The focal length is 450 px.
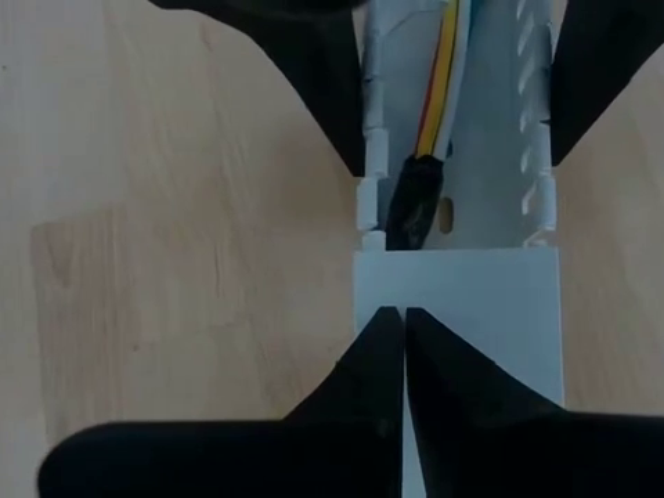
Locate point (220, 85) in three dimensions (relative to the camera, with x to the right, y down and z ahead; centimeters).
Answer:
(-4.6, -6.8, 18.8)

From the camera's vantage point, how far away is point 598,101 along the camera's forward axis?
98mm

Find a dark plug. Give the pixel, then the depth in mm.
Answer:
(414, 201), 123 mm

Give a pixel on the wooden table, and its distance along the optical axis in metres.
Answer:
[118,208], 0.186 metres

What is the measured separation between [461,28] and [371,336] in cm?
8.9

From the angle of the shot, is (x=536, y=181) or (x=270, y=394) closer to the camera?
(x=536, y=181)

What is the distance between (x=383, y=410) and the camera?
0.060 m

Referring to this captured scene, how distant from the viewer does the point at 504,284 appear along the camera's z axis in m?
0.101

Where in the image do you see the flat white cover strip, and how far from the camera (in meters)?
(462, 311), 0.102 meters

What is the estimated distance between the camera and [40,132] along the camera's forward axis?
201mm

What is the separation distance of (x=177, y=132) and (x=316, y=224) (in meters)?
0.072

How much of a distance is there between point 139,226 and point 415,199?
11.7cm

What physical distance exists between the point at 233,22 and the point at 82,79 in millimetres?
150

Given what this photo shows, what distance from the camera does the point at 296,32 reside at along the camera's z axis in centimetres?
9.1

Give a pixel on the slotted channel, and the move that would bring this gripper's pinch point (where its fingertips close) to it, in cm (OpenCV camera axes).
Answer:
[538,139], offset (3.5, -4.6, 0.0)

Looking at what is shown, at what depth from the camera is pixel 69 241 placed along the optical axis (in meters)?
0.188

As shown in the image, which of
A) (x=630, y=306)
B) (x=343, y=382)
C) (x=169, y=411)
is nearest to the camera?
(x=343, y=382)

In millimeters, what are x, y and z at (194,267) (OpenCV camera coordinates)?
(-52, 7, 175)

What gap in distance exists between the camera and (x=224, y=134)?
0.603 feet

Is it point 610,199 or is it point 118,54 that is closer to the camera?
point 610,199

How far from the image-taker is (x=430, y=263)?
0.339 ft
